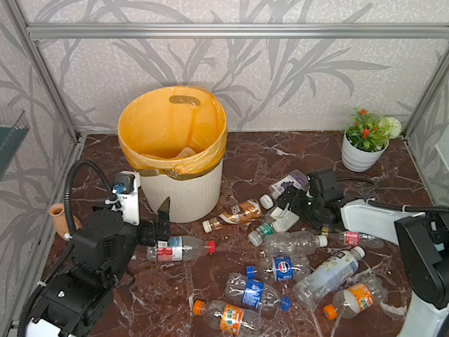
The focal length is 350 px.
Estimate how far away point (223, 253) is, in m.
0.947
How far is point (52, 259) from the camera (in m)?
0.941
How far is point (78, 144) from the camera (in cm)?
123.3
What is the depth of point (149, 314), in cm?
84.5
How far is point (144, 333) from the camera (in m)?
0.820
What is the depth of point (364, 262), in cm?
92.3
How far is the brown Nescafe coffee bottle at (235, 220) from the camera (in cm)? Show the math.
Physical size: about 15.3 cm
Endpoints: (210, 232), (260, 207)
Size in the image = sqrt((260 - 210)^2 + (232 - 207)^2) = 56 px
Depth = focal length * physical size / size in the image = 350 * 15.3 / 56 = 95.6 cm
